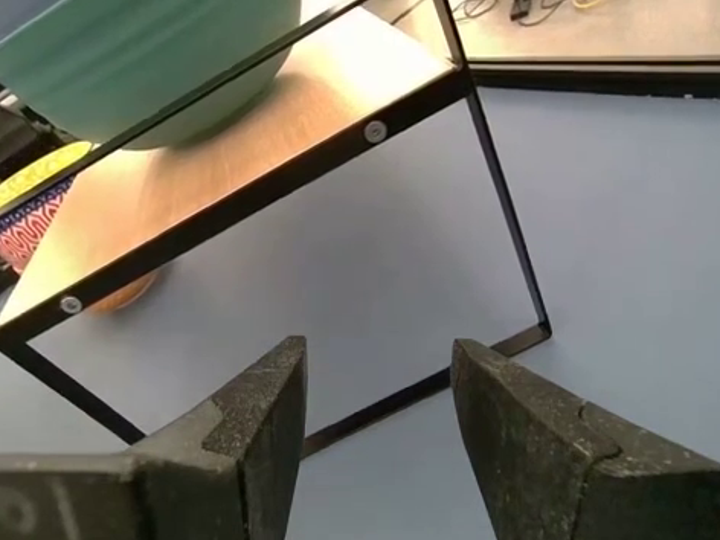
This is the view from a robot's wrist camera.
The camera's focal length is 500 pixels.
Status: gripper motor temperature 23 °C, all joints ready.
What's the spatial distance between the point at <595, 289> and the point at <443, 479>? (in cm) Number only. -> 13.3
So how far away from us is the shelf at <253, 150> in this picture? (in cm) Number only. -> 20.2
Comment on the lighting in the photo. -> The scene is brightly lit, with a strong glare on parts of the wooden surface.
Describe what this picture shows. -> Two dark gripper fingers point toward a small wooden shelf with a black metal frame, which holds a large green bowl and stands on a pale grey-blue surface.
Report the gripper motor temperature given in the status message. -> The gripper motor temperature is 23 °C.
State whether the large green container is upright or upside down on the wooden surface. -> It is upright, resting on its base.
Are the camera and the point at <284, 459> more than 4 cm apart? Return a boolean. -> True
